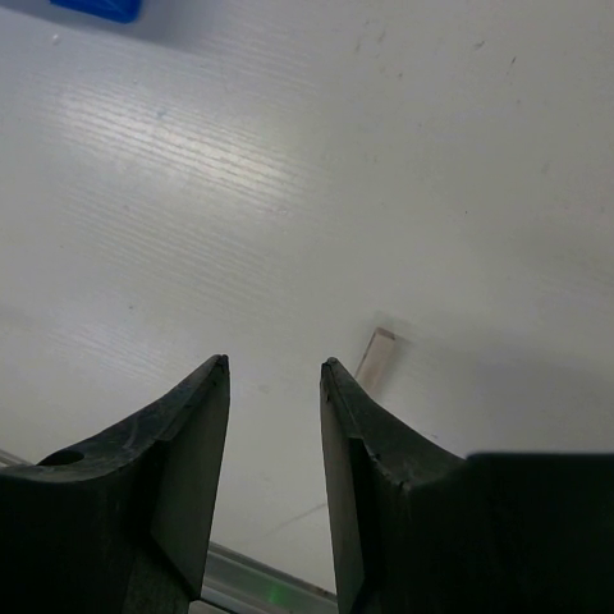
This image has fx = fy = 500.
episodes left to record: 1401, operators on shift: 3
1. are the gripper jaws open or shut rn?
Open
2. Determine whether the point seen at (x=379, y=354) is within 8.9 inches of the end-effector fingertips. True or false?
true
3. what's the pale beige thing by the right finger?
A small rectangular block or stick
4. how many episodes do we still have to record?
There are 1401 episodes left to record.
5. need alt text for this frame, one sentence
A black two-fingered gripper over a scuffed, pale surface with a couple of small items in view.
